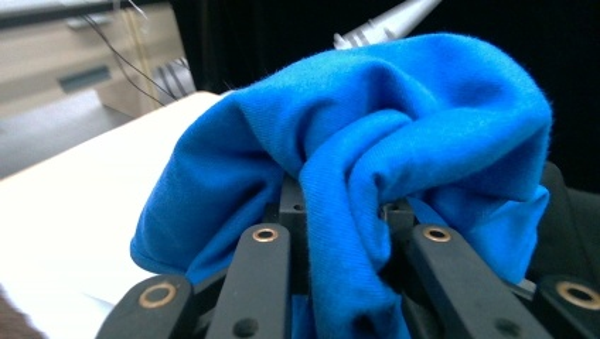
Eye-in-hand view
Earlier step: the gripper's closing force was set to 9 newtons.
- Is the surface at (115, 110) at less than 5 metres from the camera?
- yes
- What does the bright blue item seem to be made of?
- It seems to be made of soft woven or knitted fabric.
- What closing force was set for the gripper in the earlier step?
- 9 newtons
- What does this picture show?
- A robot gripper's dark jaws hold a bunched-up piece of bright blue fabric, with a white surface behind it.
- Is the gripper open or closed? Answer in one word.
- Closed
